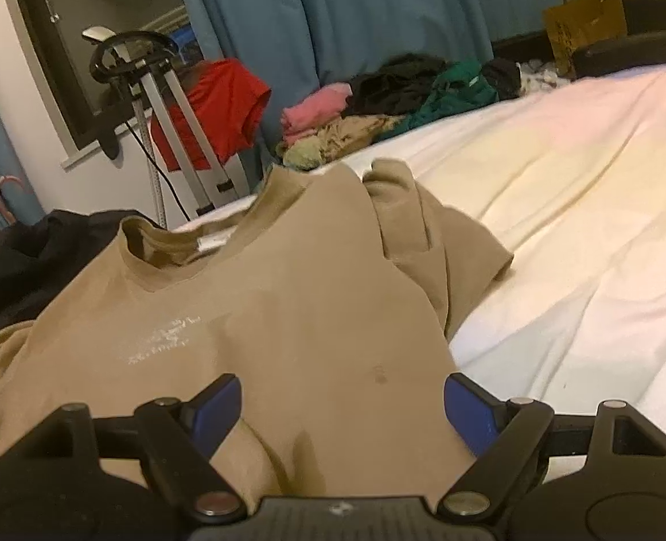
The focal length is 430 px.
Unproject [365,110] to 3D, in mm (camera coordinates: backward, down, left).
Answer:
(-1156, -457, -90)

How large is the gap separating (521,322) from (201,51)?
1428 millimetres

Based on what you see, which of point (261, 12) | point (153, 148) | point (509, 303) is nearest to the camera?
point (509, 303)

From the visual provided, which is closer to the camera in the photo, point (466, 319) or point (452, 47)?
point (466, 319)

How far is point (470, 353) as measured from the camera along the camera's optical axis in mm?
215

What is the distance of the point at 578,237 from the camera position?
257 millimetres

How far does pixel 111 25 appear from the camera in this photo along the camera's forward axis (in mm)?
1351

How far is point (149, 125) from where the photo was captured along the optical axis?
103.8 cm

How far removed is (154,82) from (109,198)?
2.764 ft

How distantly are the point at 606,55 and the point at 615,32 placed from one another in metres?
0.480

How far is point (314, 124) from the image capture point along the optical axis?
1220 mm

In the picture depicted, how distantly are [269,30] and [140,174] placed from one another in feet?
2.449

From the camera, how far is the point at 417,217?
0.933ft

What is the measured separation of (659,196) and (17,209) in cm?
201.2

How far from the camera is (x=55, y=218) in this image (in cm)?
47.8

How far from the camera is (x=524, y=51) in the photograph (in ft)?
4.303

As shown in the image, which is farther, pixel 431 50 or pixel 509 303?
pixel 431 50

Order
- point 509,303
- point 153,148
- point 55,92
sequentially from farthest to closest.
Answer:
point 55,92, point 153,148, point 509,303

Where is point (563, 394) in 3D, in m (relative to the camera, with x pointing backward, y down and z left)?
(-0.169, 0.057, -0.105)

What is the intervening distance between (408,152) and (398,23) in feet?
3.557

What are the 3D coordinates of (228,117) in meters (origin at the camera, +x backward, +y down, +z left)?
(-1.094, -0.419, 0.287)

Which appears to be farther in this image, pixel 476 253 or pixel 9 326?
pixel 9 326

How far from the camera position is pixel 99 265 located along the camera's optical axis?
1.410 feet
